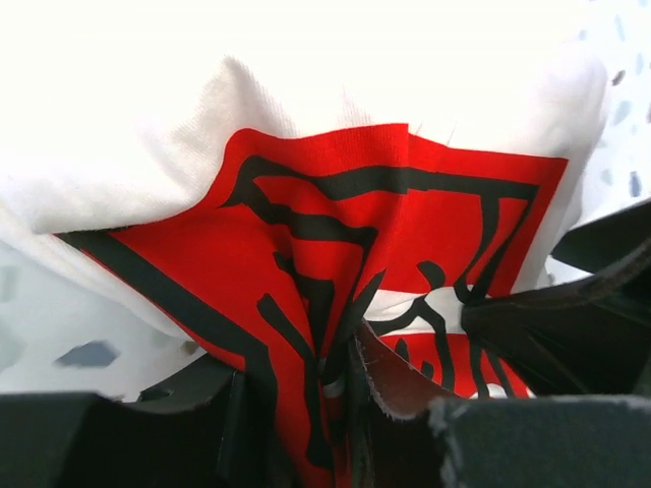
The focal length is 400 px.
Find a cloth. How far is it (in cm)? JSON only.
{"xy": [327, 167], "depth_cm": 10.8}
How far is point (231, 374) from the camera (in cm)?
8.3
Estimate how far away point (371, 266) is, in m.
0.12
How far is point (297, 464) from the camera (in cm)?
10.5
